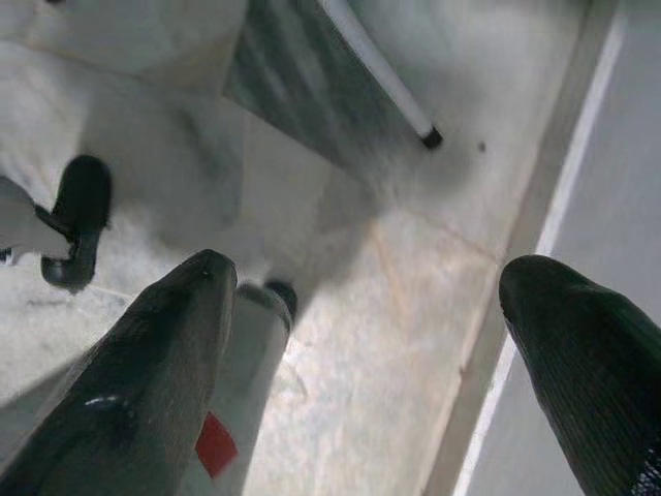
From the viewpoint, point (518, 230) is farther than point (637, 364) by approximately 570mm.
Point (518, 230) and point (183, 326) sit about 644mm from each other.
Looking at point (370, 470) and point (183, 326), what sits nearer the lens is point (183, 326).
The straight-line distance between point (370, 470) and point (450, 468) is 124mm.
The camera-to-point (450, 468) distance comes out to 595mm.
